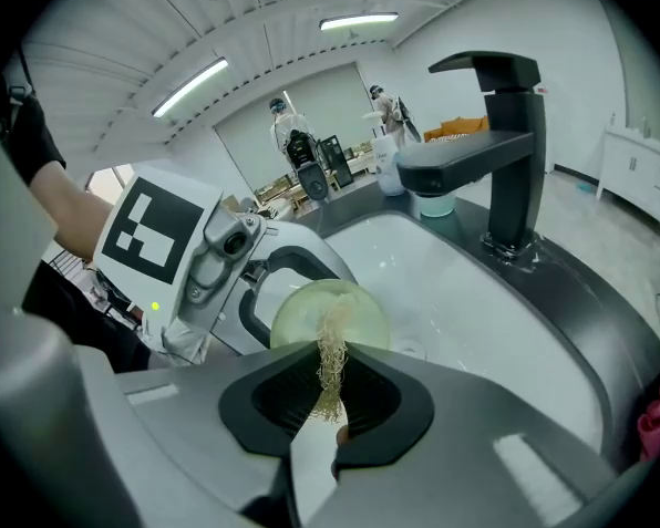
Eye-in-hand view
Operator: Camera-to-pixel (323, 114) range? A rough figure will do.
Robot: 3.0 meters
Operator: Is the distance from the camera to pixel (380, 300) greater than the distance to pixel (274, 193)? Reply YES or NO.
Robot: NO
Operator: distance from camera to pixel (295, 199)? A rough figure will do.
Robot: 3.3 meters
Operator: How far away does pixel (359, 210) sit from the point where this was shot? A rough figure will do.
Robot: 0.4 meters
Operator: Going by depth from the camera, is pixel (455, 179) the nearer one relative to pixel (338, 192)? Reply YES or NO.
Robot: YES
